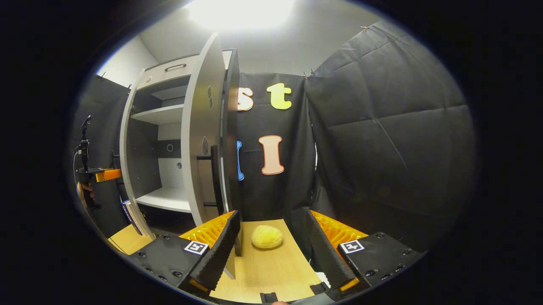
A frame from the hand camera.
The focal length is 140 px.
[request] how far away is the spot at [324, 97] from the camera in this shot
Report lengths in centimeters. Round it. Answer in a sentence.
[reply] I'd estimate 76 centimeters.
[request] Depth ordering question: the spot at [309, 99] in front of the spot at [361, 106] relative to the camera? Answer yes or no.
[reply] no
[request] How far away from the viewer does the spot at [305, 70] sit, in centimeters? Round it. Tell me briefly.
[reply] Somewhere near 107 centimeters.
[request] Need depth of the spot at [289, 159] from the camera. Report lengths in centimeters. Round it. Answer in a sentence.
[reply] It's roughly 105 centimeters from the lens.
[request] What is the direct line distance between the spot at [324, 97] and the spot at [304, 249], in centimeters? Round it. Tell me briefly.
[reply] Somewhere around 142 centimeters.
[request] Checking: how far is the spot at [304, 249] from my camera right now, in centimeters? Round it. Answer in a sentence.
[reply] I'd estimate 95 centimeters.
